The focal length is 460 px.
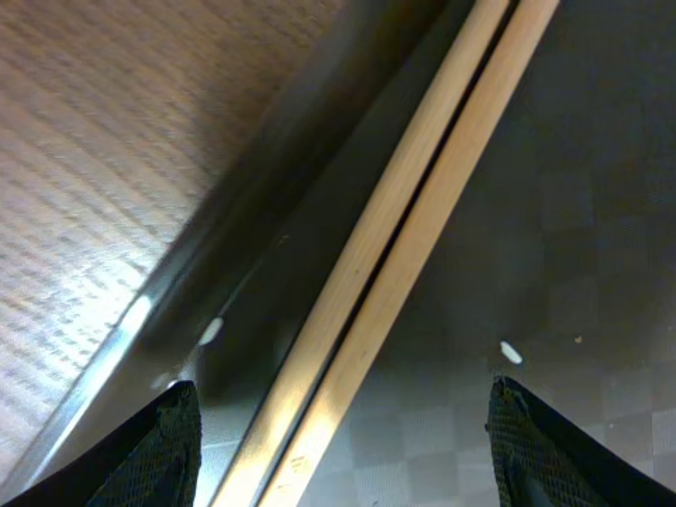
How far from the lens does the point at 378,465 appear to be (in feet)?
0.363

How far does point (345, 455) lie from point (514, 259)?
61 mm

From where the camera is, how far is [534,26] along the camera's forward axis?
9.5 centimetres

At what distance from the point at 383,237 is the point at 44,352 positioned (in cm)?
8.0

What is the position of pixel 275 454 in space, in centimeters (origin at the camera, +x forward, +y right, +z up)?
(10.6, -1.4, -4.7)

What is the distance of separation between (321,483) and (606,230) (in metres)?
0.091

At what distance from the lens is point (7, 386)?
10.4 cm

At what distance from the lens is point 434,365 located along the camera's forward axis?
0.108m

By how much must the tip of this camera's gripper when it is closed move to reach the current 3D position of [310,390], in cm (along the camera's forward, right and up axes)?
(0.9, -0.8, 0.3)

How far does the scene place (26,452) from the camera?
107 mm

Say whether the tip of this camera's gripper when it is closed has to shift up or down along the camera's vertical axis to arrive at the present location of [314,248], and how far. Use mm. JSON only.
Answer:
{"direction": "up", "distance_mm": 35}

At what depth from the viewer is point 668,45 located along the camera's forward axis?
9.9 centimetres

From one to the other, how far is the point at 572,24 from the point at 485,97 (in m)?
0.025

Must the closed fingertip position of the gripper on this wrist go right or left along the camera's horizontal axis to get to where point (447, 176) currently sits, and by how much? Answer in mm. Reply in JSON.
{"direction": "right", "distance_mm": 22}

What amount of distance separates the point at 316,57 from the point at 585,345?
0.092 metres

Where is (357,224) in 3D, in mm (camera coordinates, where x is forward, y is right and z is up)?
(102, 4, 6)

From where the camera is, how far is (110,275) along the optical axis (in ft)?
0.332

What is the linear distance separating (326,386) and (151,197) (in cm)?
5.7

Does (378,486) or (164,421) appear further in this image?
(378,486)

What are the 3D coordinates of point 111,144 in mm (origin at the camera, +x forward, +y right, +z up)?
(97, -48, 23)

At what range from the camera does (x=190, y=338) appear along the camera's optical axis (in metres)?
0.104

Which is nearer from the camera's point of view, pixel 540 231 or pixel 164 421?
pixel 164 421

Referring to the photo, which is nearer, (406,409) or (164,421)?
(164,421)

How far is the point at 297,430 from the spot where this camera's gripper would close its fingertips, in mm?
17

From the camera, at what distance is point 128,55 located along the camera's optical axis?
0.309 feet
